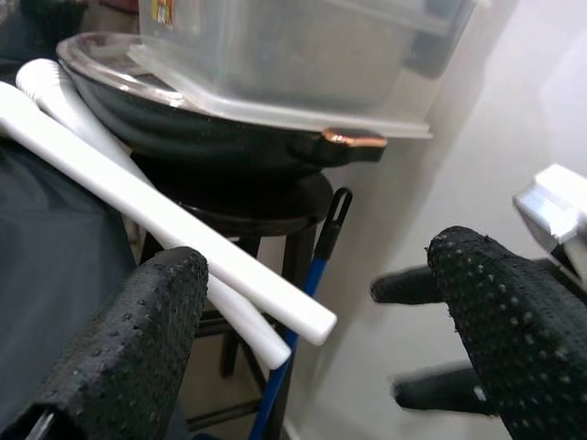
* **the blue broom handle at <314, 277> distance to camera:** 52.2 centimetres
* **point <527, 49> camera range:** 42.4 centimetres
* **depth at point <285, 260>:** 57.3 centimetres
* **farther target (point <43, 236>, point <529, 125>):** point <529, 125>
